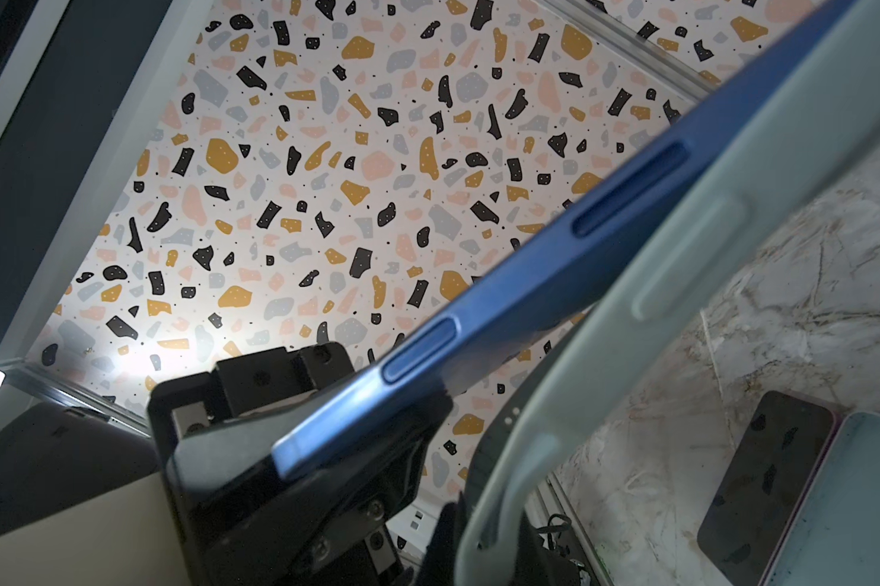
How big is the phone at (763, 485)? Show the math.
True size ≈ 14.8 cm
Endpoints: (723, 574), (804, 398)
Apparent size = √((804 - 723)² + (574 - 398)²) = 194 px
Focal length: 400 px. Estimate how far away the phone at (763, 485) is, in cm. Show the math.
Distance from the camera = focal length · true size / apparent size = 400 · 14.8 / 194 = 30.5 cm
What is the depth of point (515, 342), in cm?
7.5
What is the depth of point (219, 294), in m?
0.760
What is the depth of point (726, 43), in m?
0.673
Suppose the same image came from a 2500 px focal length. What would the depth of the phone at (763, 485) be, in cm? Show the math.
Distance from the camera = focal length · true size / apparent size = 2500 · 14.8 / 194 = 190.7 cm
